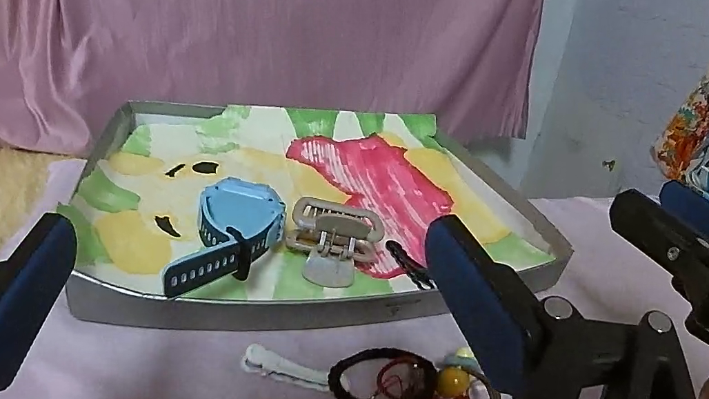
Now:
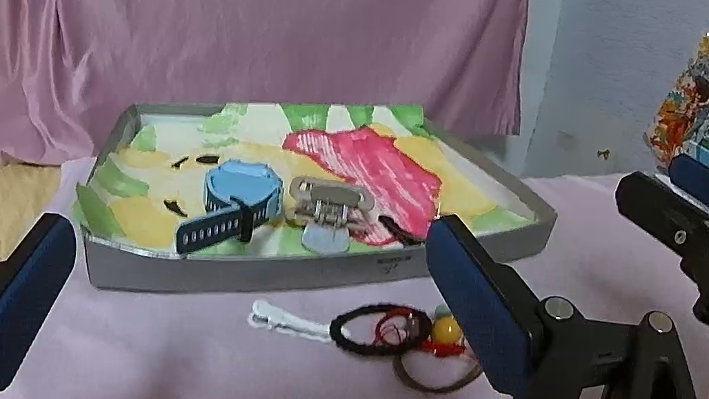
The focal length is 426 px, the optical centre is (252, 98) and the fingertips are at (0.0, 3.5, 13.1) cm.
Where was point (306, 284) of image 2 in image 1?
[305, 324]
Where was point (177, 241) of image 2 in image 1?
[165, 283]
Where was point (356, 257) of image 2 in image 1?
[362, 301]
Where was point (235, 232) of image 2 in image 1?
[231, 268]
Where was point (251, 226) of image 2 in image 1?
[249, 260]
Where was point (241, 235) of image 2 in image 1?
[237, 271]
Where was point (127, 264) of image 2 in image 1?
[113, 300]
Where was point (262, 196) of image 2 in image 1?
[262, 226]
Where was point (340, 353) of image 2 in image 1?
out of view
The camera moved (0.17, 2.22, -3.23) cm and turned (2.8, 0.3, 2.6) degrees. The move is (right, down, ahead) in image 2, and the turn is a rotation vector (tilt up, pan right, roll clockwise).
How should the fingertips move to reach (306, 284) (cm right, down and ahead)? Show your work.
Match in image 1: (305, 324)
Lens distortion: too large to triangulate
Depth ~ 23.4 cm
Right of the camera ~ 3.2 cm
Down from the camera ~ 11.0 cm
Offset = (right, down, depth) - fingertips = (3.2, 11.0, 23.4) - (0.0, 3.5, 13.1) = (3.2, 7.5, 10.3) cm
Is that point where the fingertips would close? no
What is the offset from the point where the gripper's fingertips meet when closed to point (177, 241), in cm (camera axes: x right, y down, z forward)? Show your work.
Match in image 1: (165, 283)
Lens distortion: too large to triangulate
Depth ~ 20.5 cm
Right of the camera ~ -3.8 cm
Down from the camera ~ 7.3 cm
Offset = (right, down, depth) - fingertips = (-3.8, 7.3, 20.5) - (0.0, 3.5, 13.1) = (-3.8, 3.8, 7.4) cm
Is that point where the fingertips would close? no
